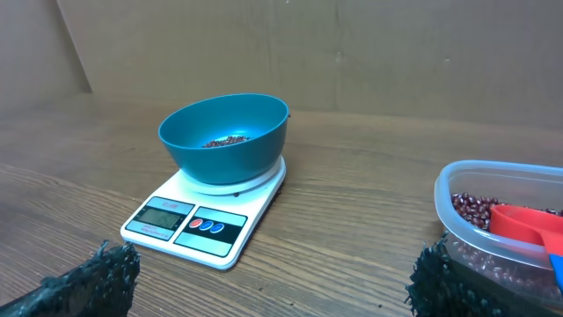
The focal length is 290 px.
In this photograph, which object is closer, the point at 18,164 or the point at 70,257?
the point at 70,257

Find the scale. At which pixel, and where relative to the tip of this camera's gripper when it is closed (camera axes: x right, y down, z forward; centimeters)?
(204, 217), offset (-8.8, 3.6, 24.2)

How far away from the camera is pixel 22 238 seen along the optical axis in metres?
0.366

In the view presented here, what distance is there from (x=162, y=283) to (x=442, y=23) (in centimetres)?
55.6

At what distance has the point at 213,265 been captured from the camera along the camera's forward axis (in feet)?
0.950

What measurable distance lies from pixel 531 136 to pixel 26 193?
0.825m

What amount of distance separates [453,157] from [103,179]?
56.0cm

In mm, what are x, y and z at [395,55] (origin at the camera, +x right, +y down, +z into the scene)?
(214, -188, 523)

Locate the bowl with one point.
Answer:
(226, 138)

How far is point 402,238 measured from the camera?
12.19 inches

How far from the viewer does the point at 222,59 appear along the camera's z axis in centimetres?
68.0

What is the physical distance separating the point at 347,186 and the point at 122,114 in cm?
62.3

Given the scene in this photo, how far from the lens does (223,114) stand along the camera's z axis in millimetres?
449

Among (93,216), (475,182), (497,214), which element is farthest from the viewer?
(93,216)

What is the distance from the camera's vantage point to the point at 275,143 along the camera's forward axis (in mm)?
344

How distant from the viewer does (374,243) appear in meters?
0.307

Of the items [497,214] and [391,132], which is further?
[391,132]

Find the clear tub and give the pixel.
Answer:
(475, 236)

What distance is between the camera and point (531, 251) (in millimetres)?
195

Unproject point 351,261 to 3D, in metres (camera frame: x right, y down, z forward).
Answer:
(0.074, 0.106, 0.290)
